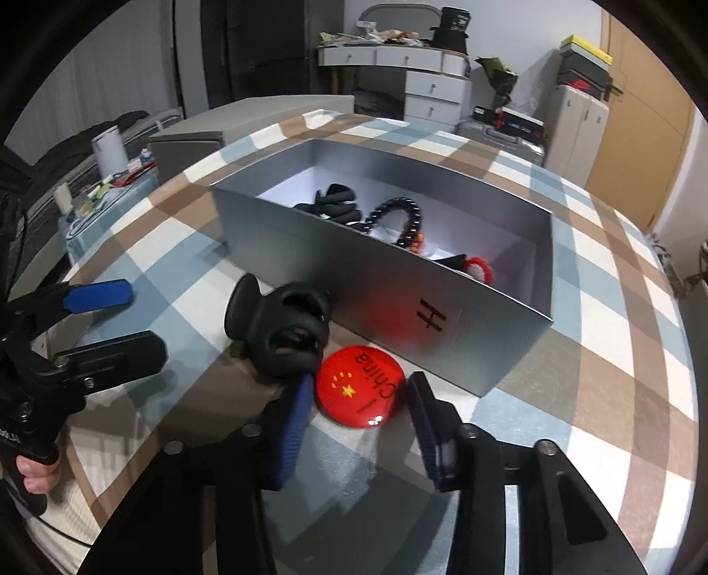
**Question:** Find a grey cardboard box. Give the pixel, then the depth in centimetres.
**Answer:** x=398, y=283, 10.3 centimetres

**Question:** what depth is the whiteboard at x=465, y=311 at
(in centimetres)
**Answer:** whiteboard not found

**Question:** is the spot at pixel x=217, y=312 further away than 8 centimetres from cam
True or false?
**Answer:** true

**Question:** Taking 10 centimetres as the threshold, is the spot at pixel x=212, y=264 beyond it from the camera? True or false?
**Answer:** true

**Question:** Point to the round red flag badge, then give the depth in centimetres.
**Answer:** x=359, y=385, 12.1 centimetres

